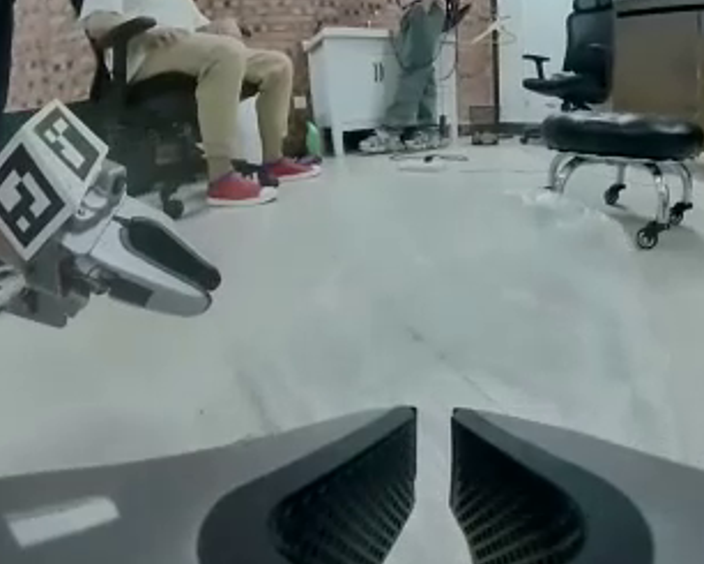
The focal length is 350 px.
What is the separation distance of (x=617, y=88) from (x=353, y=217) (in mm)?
1324

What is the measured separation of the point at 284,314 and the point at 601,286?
17.78 inches

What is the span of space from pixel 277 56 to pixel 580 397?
1.421 metres

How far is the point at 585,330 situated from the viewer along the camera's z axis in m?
0.342

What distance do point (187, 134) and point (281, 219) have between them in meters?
0.787

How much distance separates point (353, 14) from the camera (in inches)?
87.09

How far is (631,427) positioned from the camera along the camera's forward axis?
0.725ft

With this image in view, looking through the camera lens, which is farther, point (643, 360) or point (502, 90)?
point (502, 90)

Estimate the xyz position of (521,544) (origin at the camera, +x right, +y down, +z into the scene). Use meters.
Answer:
(0.039, 0.069, 0.071)

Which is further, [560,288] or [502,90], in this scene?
[502,90]

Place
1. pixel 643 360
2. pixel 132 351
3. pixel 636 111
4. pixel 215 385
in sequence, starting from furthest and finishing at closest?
pixel 636 111 > pixel 132 351 > pixel 215 385 > pixel 643 360

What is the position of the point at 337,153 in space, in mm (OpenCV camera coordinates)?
(-115, -824, 2168)

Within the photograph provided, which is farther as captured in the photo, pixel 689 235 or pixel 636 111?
pixel 636 111

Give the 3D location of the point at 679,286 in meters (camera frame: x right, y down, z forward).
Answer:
(0.466, 0.018, 0.362)

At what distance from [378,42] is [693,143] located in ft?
6.779

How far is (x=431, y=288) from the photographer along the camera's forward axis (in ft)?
1.609

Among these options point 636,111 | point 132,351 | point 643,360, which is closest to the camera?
point 643,360

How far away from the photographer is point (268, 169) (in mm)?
1439

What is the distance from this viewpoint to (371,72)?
201.0 cm

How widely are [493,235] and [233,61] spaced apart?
36.30 inches

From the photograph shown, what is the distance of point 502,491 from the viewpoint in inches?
3.09

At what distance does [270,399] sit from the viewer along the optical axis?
346 mm

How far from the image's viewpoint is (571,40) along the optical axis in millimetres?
1791
